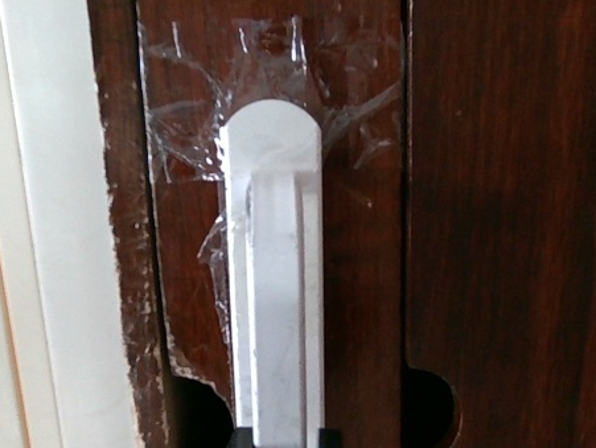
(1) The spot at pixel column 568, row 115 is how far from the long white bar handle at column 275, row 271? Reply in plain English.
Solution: The estimated distance from the spot at pixel column 568, row 115 to the long white bar handle at column 275, row 271 is 11.3 centimetres.
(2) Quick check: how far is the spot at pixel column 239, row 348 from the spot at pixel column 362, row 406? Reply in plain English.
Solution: Going straight from the spot at pixel column 239, row 348 to the spot at pixel column 362, row 406 covers 5.5 centimetres.
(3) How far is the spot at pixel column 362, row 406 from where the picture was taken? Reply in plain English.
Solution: The distance from the camera to the spot at pixel column 362, row 406 is 17.6 centimetres.
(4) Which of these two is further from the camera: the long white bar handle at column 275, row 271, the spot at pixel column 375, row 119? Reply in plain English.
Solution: Seen from the camera, of the long white bar handle at column 275, row 271 and the spot at pixel column 375, row 119 the further one is the spot at pixel column 375, row 119.
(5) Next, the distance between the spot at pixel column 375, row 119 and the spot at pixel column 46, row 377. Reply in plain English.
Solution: The real-world distance between the spot at pixel column 375, row 119 and the spot at pixel column 46, row 377 is approximately 14.4 centimetres.
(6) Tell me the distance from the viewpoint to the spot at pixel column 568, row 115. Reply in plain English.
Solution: Judging by eye, the spot at pixel column 568, row 115 is 16.8 centimetres from the camera.
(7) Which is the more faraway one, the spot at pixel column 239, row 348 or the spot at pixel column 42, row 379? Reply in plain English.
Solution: Between the spot at pixel column 239, row 348 and the spot at pixel column 42, row 379, the object deeper in the scene is the spot at pixel column 42, row 379.
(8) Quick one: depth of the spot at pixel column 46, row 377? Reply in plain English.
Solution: Looking through the camera, the spot at pixel column 46, row 377 is about 18.0 centimetres away.
